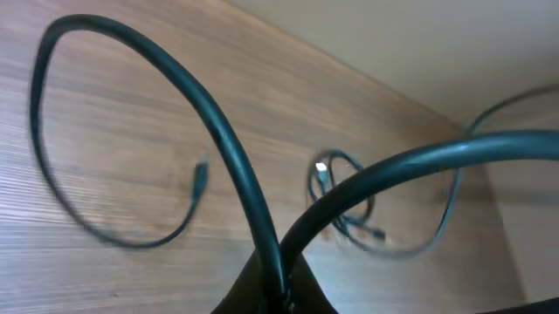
Tell me the distance between the camera and the spot at (x=472, y=226). Report lengths in inches. Round it.

~28 in

Quick one: depth of the spot at (x=295, y=77) in inches? Round it.

~20 in

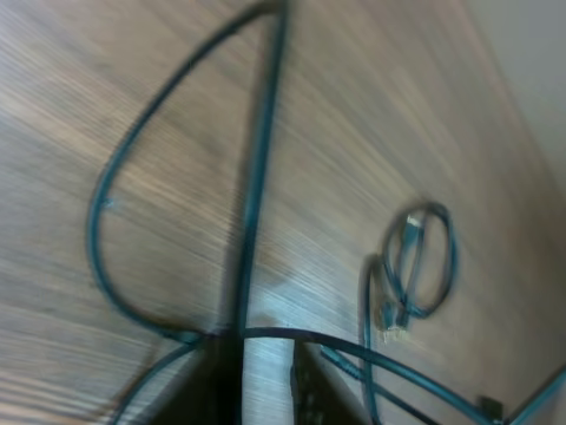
Tell me the distance between the camera and the spot at (x=550, y=403). Report lengths in inches. Round it.

~31 in

Quick one: depth of the spot at (x=70, y=32) in inches? Round it.

~8 in

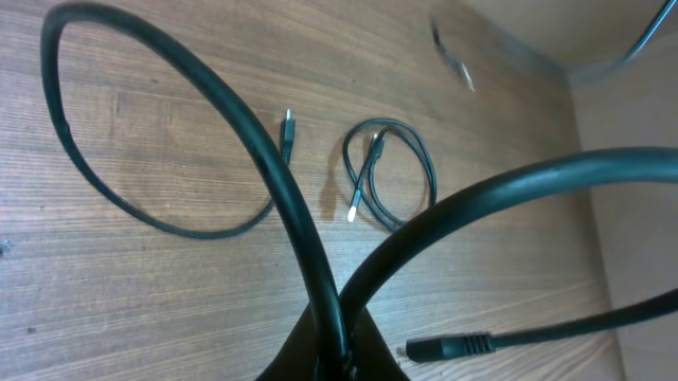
Tell me the distance between the camera and the spot at (x=466, y=15). Report lengths in inches. Round it.

~23 in

Quick one: depth of the spot at (x=656, y=270) in inches? Round it.

~28 in

